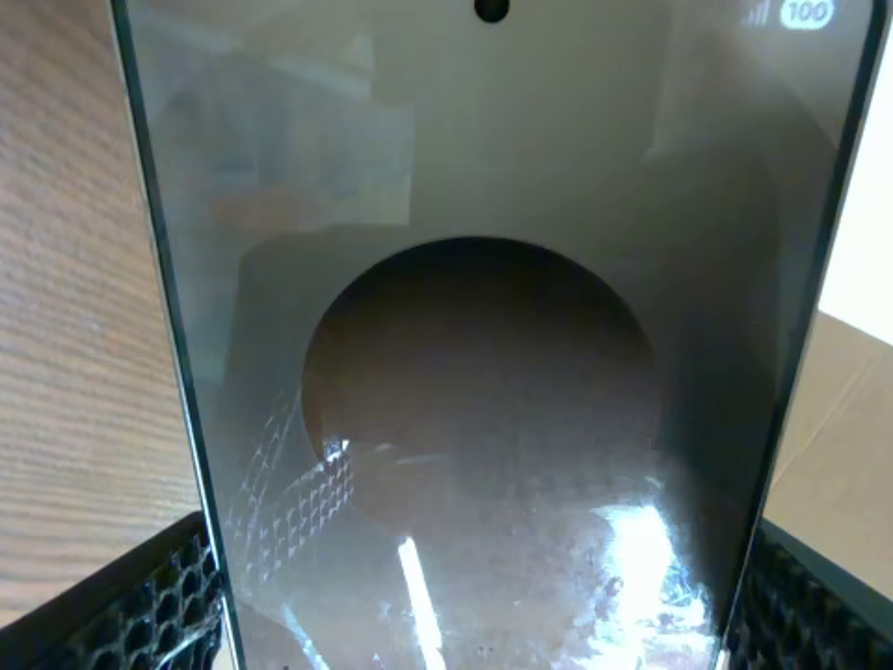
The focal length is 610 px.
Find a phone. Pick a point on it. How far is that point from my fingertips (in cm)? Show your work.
Where the fingertips would meet: pixel (475, 549), depth ≈ 9.5 cm
Phone: pixel (495, 196), depth ≈ 7.2 cm
Ahead = object depth - fingertip depth = 7.2 - 9.5 = -2.3 cm
Right of the fingertips ≈ 0.3 cm
Down from the fingertips ≈ -5.0 cm
Distance = sqrt(ahead^2 + right^2 + down^2) = sqrt((-2.3)^2 + 0.3^2 + (-5.0)^2) = 5.5 cm
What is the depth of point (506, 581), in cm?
9.2
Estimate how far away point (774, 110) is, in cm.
6.7
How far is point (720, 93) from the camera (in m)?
0.067
